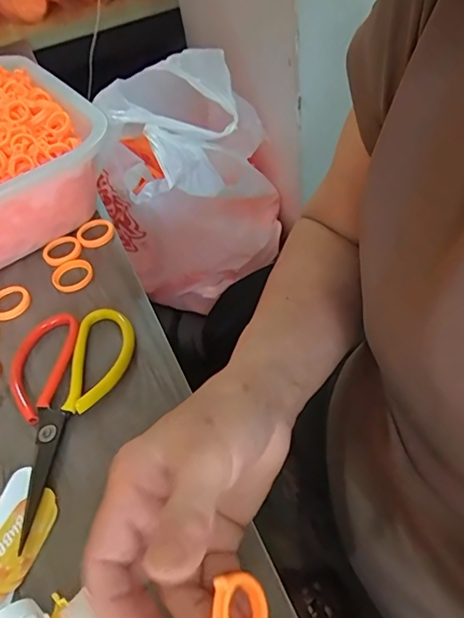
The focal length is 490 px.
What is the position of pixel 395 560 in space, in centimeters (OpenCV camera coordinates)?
(9.6, 14.8, 29.2)

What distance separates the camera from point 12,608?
0.231m

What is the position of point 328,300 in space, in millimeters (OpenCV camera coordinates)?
(61, -5, 312)

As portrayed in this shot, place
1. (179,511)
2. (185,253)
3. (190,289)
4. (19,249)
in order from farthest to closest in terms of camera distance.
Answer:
1. (190,289)
2. (185,253)
3. (19,249)
4. (179,511)

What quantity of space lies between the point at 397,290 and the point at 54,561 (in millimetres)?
242

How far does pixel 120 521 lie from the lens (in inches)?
8.13

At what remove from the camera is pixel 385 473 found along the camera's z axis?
0.982 feet

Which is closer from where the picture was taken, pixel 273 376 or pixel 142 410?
pixel 273 376

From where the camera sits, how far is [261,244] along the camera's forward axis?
71.7 centimetres

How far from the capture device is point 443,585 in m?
0.268

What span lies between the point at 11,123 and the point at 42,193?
9.0 centimetres

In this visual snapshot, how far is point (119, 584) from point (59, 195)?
331 mm

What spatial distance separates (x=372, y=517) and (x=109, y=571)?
0.587ft

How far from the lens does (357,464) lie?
0.327 meters

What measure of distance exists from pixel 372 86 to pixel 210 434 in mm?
194

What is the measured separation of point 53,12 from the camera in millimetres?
874

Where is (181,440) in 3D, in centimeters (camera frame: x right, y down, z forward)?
(-2.2, 5.6, 21.3)

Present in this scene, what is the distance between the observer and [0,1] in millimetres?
871

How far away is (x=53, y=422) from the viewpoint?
0.334 m

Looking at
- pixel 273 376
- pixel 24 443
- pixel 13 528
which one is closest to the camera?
pixel 273 376

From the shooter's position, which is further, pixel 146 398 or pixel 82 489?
pixel 146 398

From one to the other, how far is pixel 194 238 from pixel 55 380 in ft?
1.056
